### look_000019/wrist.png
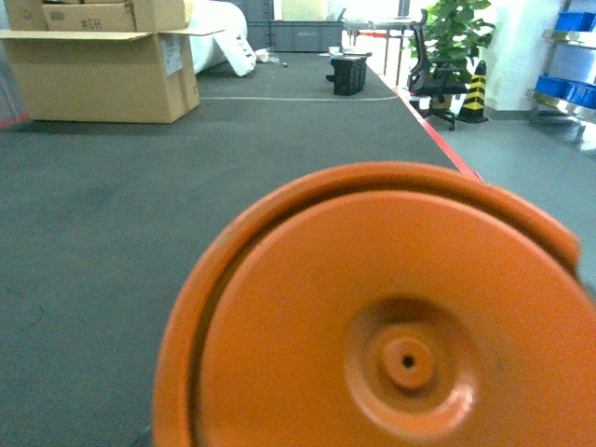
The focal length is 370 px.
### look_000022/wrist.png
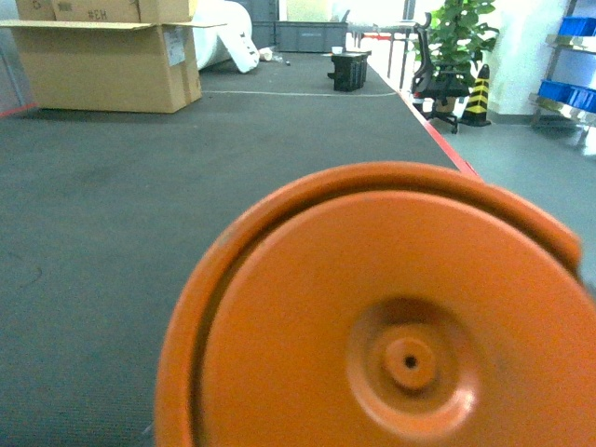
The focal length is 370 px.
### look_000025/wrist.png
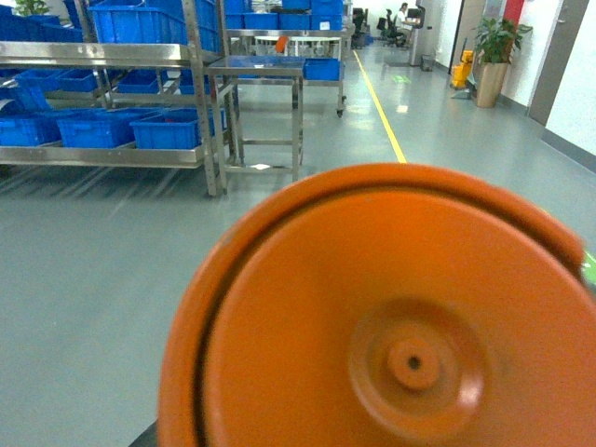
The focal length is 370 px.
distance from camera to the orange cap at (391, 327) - 9.9 centimetres
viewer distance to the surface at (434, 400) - 8.9 centimetres
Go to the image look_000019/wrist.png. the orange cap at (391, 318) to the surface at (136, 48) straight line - 119.3 centimetres
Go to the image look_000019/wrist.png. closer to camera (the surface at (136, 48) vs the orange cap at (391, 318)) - the orange cap at (391, 318)
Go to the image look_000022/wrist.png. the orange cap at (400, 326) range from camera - 8.4 centimetres
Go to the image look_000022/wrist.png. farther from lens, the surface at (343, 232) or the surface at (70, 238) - the surface at (70, 238)
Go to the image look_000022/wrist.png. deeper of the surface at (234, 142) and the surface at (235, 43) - the surface at (235, 43)
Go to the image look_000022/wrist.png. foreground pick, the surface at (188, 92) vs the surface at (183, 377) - the surface at (183, 377)
